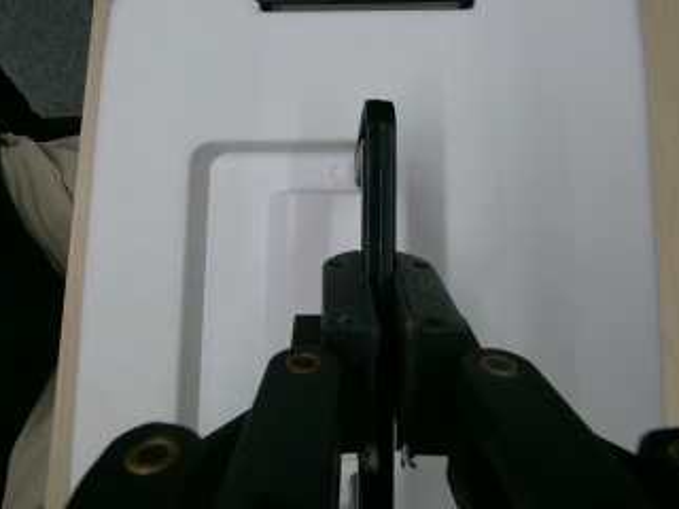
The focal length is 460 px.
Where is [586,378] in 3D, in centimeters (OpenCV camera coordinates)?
(6.1, 3.0, 11.4)

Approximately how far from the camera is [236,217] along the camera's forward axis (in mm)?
137

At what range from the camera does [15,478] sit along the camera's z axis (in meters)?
0.37

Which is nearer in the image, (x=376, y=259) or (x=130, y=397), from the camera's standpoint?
(x=376, y=259)

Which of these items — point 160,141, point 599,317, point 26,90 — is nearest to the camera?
point 599,317

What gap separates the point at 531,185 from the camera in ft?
0.41

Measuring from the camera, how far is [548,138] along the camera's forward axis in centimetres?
12.8

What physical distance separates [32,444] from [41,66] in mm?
992

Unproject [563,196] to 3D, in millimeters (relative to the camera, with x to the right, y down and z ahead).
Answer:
(60, -16, 124)

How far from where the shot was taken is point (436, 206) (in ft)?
0.42

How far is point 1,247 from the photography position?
0.35 m

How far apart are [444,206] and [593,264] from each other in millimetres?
40

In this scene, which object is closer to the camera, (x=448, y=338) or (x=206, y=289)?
(x=448, y=338)

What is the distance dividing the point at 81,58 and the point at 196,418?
1.17 metres

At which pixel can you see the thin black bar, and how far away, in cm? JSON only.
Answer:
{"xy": [378, 179], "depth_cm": 9.2}

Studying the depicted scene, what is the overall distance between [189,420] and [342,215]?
7.0 centimetres

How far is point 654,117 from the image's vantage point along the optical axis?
1.114 feet

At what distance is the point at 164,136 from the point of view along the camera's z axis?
138 mm
